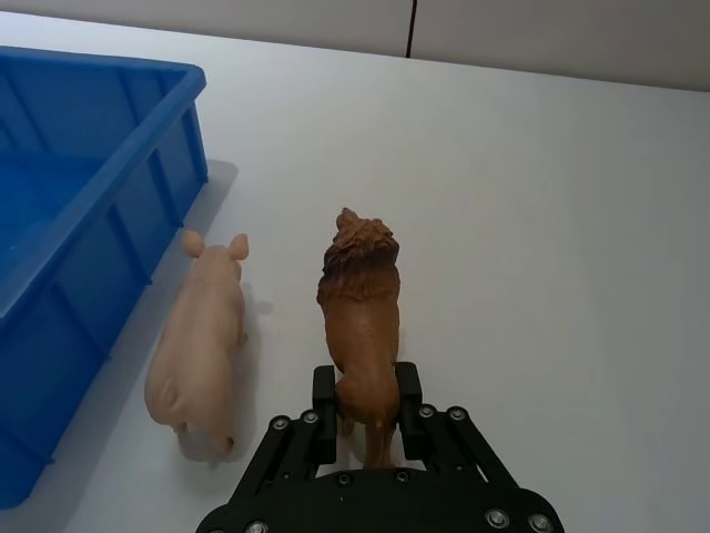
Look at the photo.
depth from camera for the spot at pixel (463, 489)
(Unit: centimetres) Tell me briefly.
The estimated depth of the spot at pixel (463, 489) from the camera is 10.5 centimetres.
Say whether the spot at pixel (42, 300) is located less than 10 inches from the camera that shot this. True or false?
true
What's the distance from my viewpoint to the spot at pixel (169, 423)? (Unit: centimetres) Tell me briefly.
From where the picture was taken, the spot at pixel (169, 423) is about 15.1 centimetres away.
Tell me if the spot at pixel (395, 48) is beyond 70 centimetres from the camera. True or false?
false
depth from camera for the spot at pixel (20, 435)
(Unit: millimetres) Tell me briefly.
Looking through the camera, the spot at pixel (20, 435) is about 150 millimetres away.
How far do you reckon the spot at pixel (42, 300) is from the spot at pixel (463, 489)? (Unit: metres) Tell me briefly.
The distance from the spot at pixel (42, 300) to the spot at pixel (463, 489) is 0.150 metres.
